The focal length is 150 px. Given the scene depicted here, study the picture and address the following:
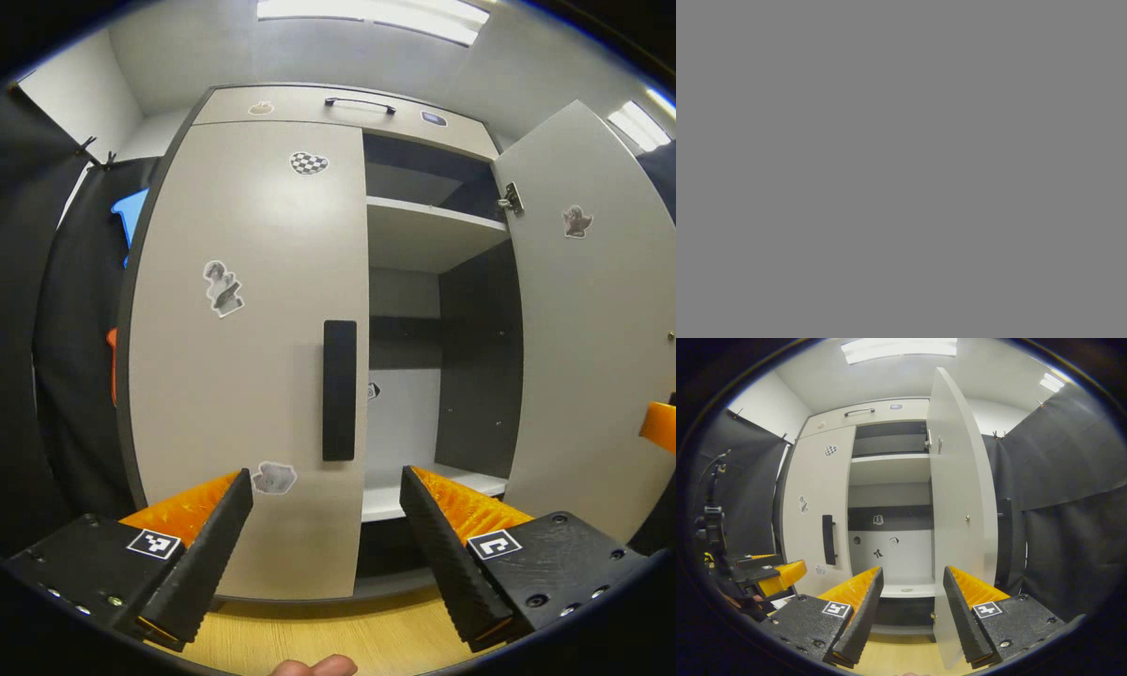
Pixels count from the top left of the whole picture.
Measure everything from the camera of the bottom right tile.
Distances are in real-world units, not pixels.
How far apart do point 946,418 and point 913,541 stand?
555mm

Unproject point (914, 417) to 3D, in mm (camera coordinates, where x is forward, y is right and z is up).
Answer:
(416, 36, 335)

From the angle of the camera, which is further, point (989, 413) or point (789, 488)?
point (989, 413)

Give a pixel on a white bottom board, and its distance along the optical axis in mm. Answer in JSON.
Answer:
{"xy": [906, 589], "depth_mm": 441}

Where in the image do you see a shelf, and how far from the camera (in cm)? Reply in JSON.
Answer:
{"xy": [890, 469], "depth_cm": 48.8}

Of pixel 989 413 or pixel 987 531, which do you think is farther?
pixel 989 413

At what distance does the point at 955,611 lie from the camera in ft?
0.259

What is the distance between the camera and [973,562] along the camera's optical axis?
0.135m

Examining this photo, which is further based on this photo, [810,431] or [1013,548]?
[1013,548]

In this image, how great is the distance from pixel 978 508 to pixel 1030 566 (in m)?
1.094

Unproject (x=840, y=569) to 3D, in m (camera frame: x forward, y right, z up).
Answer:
(0.361, -0.174, -0.196)

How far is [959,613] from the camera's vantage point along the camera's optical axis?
0.231ft

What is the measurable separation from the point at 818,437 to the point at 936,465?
1.440ft

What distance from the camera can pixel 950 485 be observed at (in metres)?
0.219

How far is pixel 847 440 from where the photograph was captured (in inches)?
16.49

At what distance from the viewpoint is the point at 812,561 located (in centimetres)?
36.6

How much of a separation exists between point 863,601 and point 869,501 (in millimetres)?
620

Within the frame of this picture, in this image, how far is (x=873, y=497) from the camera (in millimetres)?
680

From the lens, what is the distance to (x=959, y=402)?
0.140 m
